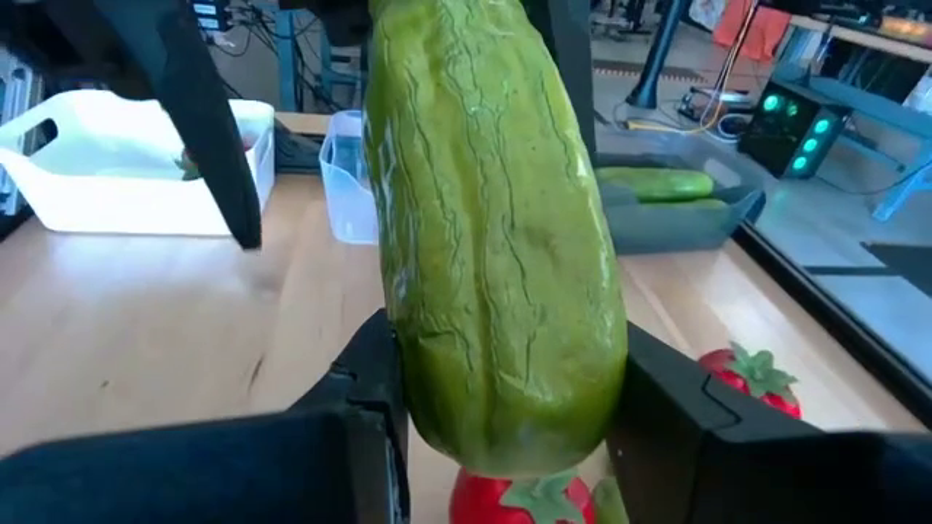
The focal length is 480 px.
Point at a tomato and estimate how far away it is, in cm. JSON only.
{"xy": [490, 501], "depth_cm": 20.5}
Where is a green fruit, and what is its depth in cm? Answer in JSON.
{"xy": [658, 184], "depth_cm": 48.5}
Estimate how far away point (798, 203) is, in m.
2.639
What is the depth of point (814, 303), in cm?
44.3
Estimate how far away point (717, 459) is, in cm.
6.3
